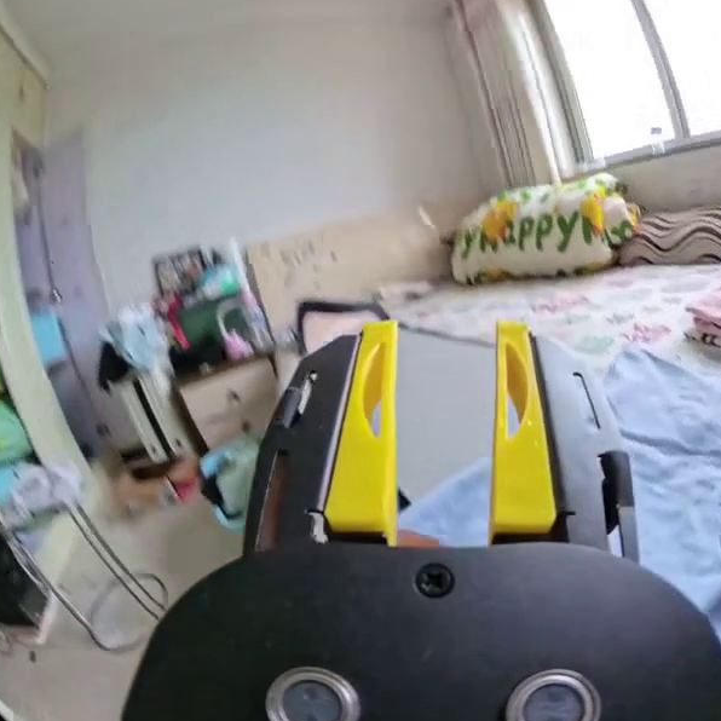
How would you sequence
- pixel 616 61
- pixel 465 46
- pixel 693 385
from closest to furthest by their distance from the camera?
pixel 693 385, pixel 616 61, pixel 465 46

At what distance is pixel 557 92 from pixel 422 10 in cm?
154.1

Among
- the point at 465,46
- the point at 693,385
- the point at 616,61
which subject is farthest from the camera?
the point at 465,46

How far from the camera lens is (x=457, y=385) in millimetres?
797

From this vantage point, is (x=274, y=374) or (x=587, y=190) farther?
(x=274, y=374)

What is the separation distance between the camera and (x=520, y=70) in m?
1.59

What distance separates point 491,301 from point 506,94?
68.16 inches

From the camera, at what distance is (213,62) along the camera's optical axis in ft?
5.96

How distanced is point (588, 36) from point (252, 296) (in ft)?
9.52

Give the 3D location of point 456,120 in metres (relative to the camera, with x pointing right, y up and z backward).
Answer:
(0.733, 2.039, -2.328)

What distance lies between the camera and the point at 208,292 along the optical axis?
1973 mm

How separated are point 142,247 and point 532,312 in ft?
7.99

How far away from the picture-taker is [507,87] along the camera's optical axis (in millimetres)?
1766

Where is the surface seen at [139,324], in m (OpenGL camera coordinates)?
(-1.311, 0.162, -1.806)

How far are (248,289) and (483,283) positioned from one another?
57.37 inches

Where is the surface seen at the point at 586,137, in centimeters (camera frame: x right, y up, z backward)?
(153.8, 157.8, -167.5)

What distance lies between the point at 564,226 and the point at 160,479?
250.4 centimetres

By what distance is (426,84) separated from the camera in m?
2.19

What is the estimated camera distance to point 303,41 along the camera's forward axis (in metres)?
1.89

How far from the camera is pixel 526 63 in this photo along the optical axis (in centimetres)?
156.4

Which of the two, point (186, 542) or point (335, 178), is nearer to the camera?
point (186, 542)

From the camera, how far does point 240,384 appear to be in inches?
72.88

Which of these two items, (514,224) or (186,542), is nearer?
(186,542)
